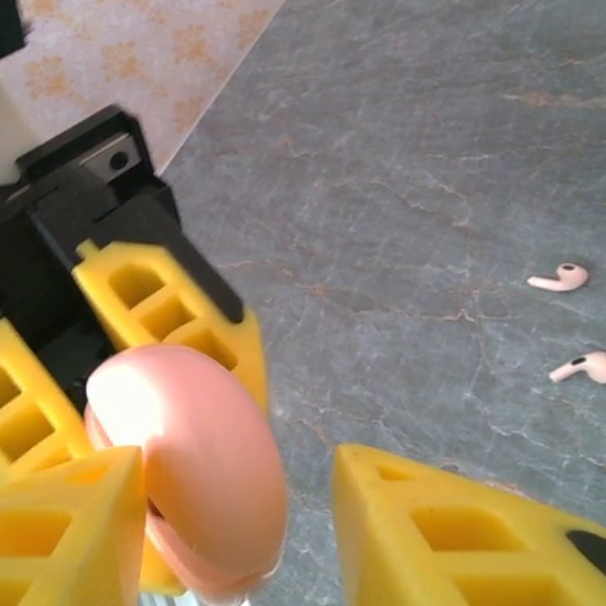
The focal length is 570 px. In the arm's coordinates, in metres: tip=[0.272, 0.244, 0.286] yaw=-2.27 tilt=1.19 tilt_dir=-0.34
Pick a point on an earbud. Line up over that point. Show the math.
Earbud: pixel (599, 363)
Where the gripper would land: (242, 469)
Offset right in the image ≈ 0.020 m
Offset up in the image ≈ 0.095 m
Image right, in the arm's axes = (cos(yaw), sin(yaw)) = (cos(-2.27), sin(-2.27)) = (-0.644, -0.765)
Image up, in the arm's axes = (-sin(yaw), cos(yaw)) = (0.765, -0.644)
Move = offset right · image right + offset up · image up = 0.020 · (-0.644, -0.765) + 0.095 · (0.765, -0.644) = (0.060, -0.076) m
Goal = tip + move = (0.272, 0.244) + (0.060, -0.076) = (0.332, 0.168) m
Length of the move = √(0.060² + (-0.076)²) = 0.097 m
Lined up before moving (within 0.02 m)? 0.097 ≥ 0.02, so no
